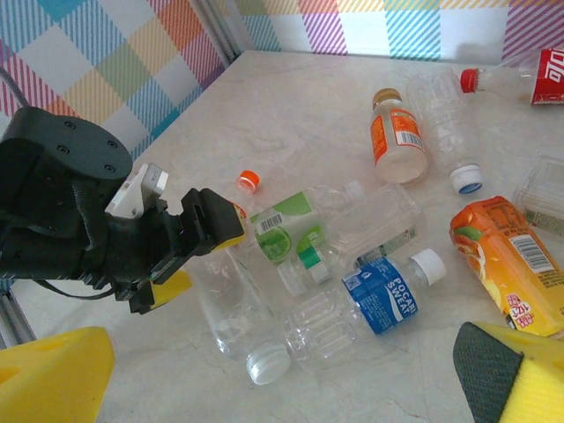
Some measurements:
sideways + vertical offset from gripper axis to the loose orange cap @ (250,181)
Left 4.3 cm; down 11.1 cm.
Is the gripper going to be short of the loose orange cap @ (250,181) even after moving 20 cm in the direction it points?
Yes.
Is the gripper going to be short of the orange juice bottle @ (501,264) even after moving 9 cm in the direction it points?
Yes.
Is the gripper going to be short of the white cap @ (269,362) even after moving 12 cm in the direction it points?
Yes.
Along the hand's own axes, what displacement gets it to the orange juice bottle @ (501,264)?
Right 18.4 cm; down 9.2 cm; forward 17.0 cm.
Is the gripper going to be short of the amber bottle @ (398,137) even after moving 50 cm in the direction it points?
No.
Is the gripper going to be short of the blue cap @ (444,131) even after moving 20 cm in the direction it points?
Yes.
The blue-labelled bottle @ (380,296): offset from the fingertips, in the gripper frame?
Right 8.8 cm; down 12.8 cm; forward 17.3 cm.
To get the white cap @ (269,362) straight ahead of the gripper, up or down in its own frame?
Down.
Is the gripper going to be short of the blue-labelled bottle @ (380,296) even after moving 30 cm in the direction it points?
No.
